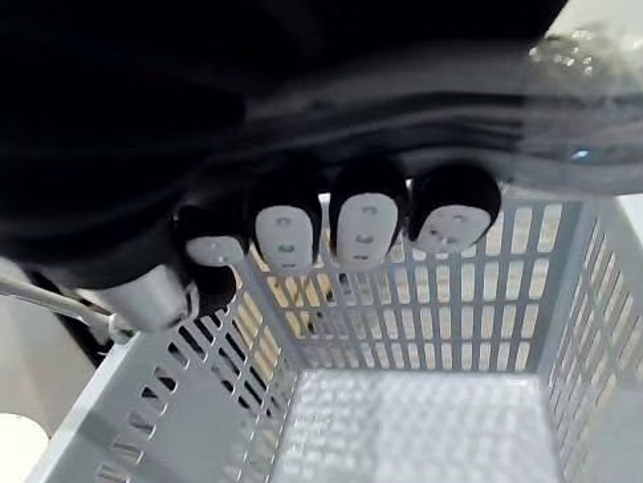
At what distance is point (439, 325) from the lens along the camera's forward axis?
32.3 centimetres

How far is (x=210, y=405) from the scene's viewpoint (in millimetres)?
264

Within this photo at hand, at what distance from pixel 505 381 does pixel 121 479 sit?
301mm

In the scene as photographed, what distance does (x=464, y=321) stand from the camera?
32.4cm

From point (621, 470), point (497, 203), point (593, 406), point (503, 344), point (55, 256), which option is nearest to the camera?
point (55, 256)

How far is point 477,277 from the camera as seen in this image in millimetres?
283

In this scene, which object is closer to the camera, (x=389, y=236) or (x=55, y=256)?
(x=55, y=256)

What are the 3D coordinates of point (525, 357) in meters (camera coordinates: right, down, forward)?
(0.162, 0.094, 0.330)

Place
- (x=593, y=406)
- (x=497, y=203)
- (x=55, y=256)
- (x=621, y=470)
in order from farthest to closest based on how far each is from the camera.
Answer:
(x=593, y=406)
(x=621, y=470)
(x=497, y=203)
(x=55, y=256)

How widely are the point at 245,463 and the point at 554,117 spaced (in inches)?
12.28

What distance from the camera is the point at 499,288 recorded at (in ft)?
0.93

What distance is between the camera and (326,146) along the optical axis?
0.08 meters

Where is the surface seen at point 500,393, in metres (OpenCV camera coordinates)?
(0.148, 0.126, 0.337)

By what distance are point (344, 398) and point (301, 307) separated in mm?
105

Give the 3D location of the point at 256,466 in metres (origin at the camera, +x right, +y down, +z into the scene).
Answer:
(-0.053, 0.183, 0.308)

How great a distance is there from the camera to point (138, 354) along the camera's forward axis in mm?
209

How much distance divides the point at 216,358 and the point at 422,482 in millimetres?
185

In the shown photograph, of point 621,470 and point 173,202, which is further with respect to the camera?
point 621,470

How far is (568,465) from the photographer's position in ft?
0.85

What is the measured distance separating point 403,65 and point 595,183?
4.5 cm

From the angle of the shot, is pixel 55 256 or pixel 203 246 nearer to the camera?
pixel 55 256

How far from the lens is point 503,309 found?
0.978ft

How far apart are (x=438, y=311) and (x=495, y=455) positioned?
117 millimetres
